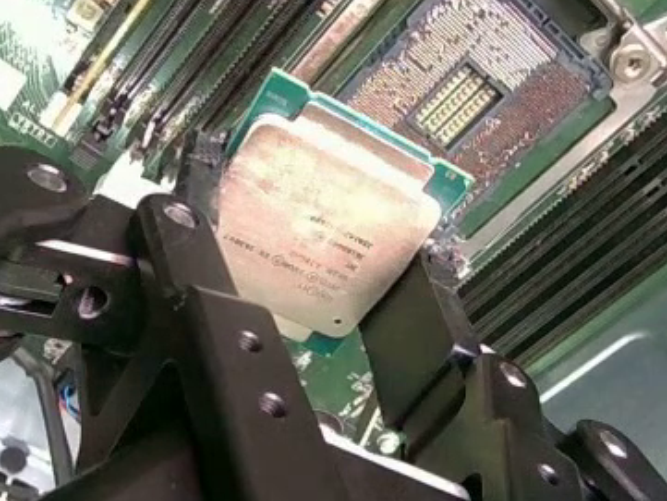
### What distance is point (634,372) from the camera at?
22.1cm

### Point (638,392) and point (446,300): which one is nearer to the camera?
Point (446,300)

### Report the depth value at point (21,85).
17.7cm

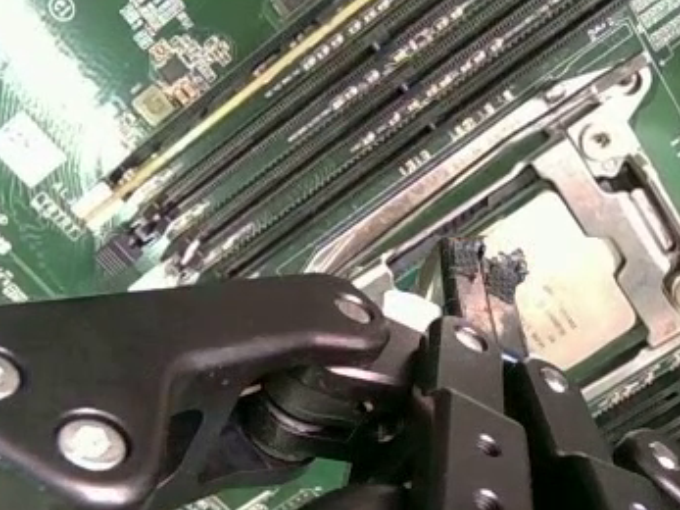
### What distance is point (610,359) from the camera at?
19.2cm

### Point (216,220) and point (118,322): which one is nearer to the camera?
Point (118,322)

### Report the depth value at point (553,42).
16.3cm

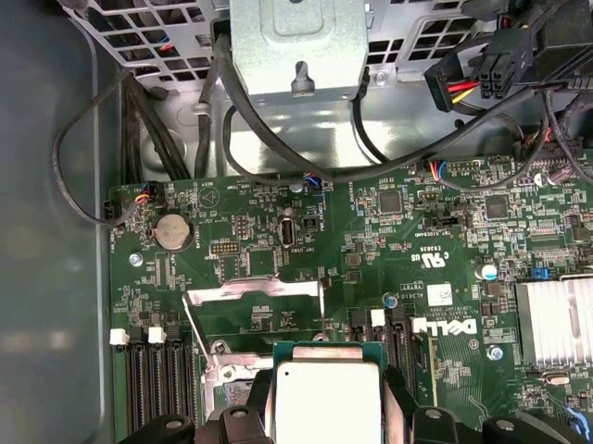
### What distance is point (270,402) from the camera at?
13.2cm

### Report the depth value at point (577,156).
19.8cm

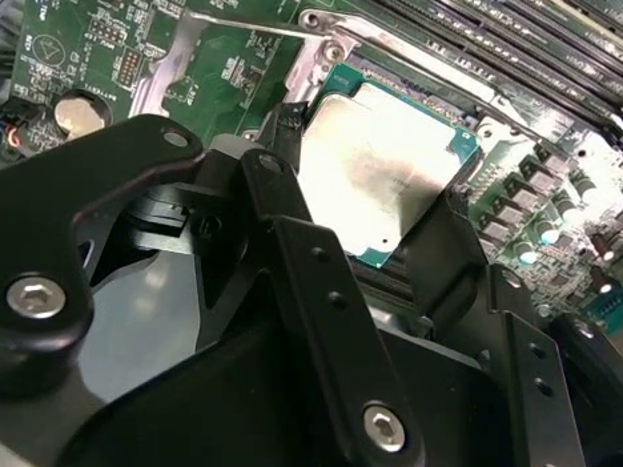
### What distance is point (220,161) from the camera at?
11.9cm

### Report the depth value at point (486,141).
21.1cm

